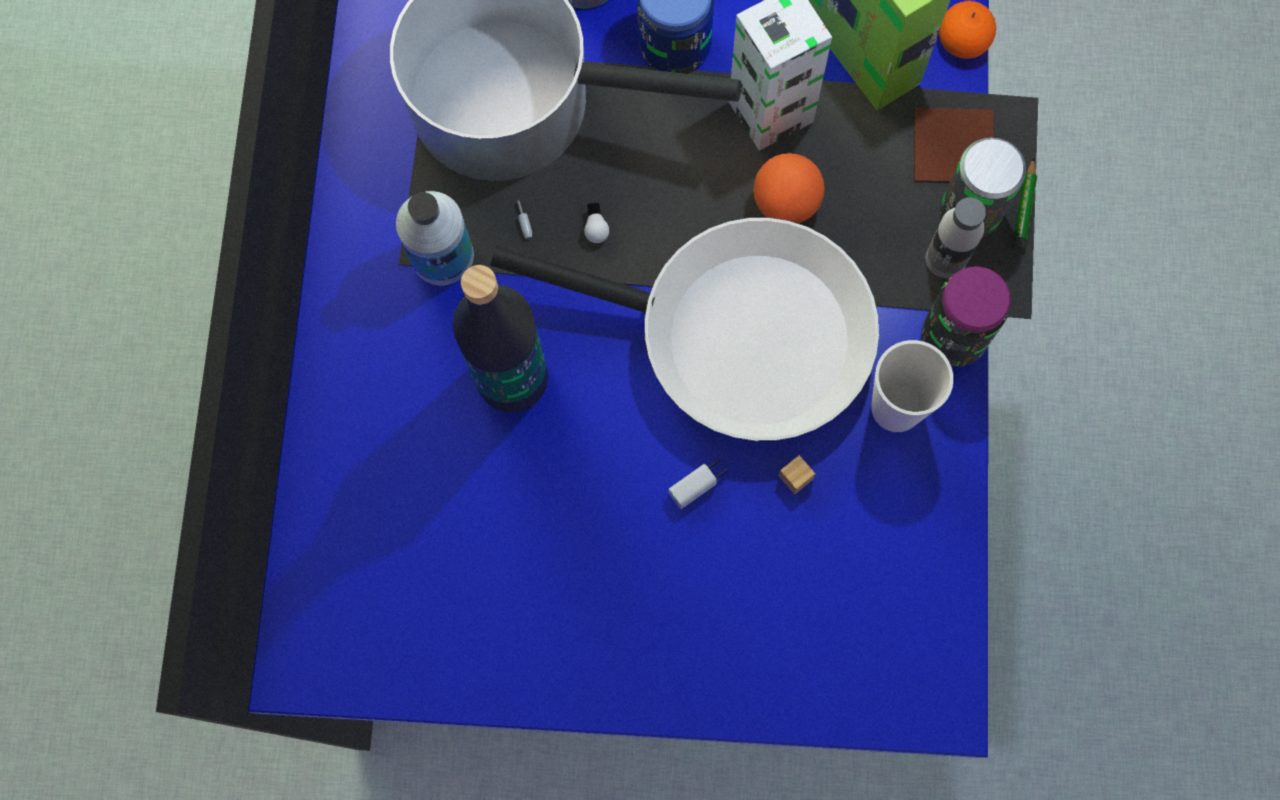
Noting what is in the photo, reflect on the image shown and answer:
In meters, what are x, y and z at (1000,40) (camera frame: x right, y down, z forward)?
(0.625, -0.623, 2.627)

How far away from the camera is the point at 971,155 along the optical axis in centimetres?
151.8

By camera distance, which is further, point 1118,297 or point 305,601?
point 1118,297

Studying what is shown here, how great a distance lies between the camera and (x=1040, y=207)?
2.545 meters

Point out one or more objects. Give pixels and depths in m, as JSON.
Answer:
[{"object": "can", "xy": [987, 179], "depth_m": 1.511}, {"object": "pot", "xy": [509, 82], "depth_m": 1.676}]

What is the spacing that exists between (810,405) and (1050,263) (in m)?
1.096

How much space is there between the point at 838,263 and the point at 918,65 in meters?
0.233

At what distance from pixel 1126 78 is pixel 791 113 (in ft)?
4.044

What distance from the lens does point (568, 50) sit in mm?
1676

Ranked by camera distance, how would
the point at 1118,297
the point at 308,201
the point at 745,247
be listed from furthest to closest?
the point at 1118,297, the point at 308,201, the point at 745,247

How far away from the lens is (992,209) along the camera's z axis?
1538 mm

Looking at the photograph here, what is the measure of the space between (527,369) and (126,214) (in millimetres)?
1365

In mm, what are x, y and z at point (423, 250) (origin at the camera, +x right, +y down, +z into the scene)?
(-218, -150, 1524)

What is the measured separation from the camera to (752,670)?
151.1 cm

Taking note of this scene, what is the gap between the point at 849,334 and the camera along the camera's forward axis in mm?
1591

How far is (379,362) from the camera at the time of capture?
5.251 feet

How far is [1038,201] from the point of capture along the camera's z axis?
2.548 meters

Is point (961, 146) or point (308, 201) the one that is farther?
point (308, 201)
